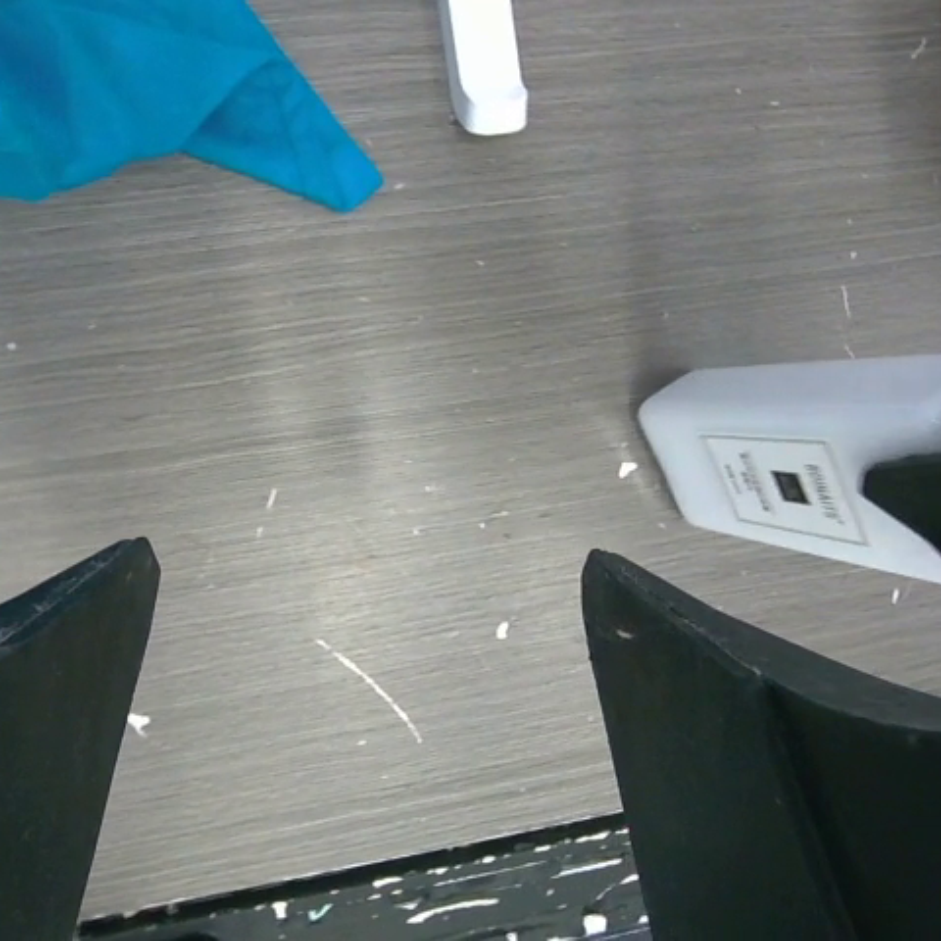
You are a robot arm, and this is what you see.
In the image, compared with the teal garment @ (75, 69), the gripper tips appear lower.
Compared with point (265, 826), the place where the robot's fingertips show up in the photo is higher.
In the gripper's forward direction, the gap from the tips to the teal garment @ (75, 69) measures 0.224 m.
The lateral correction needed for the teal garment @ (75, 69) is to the left.
